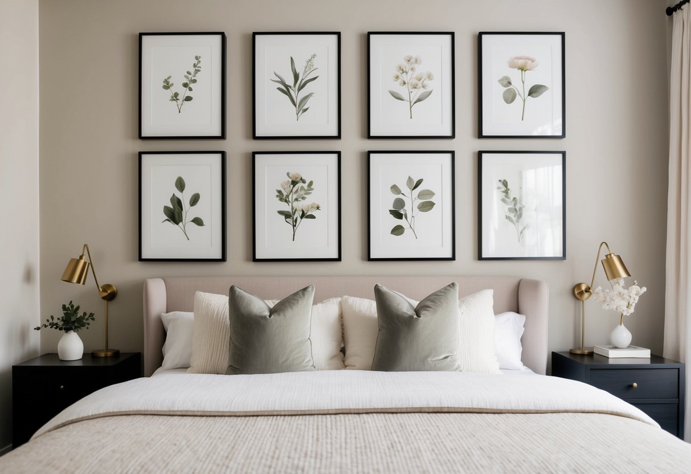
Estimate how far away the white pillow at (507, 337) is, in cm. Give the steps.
Opposite edges: (510, 311), (509, 369)
True size ≈ 31.5 cm
Size in pixels = √((510 − 509)² + (369 − 311)²) = 58 px
Focal length ≈ 500 px
Distance from the camera = focal length × true size / size in pixels = 500 × 31.5 / 58 = 271.6 cm
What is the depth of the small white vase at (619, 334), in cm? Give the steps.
Opposite edges: (621, 323), (621, 348)
True size ≈ 13.7 cm
Size in pixels = 348 − 323 = 25 px
Distance from the camera = focal length × true size / size in pixels = 500 × 13.7 / 25 = 274.0 cm
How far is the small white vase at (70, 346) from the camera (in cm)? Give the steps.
Opposite edges: (70, 330), (70, 361)
True size ≈ 16.3 cm
Size in pixels = 361 − 330 = 31 px
Distance from the camera = focal length × true size / size in pixels = 500 × 16.3 / 31 = 262.9 cm
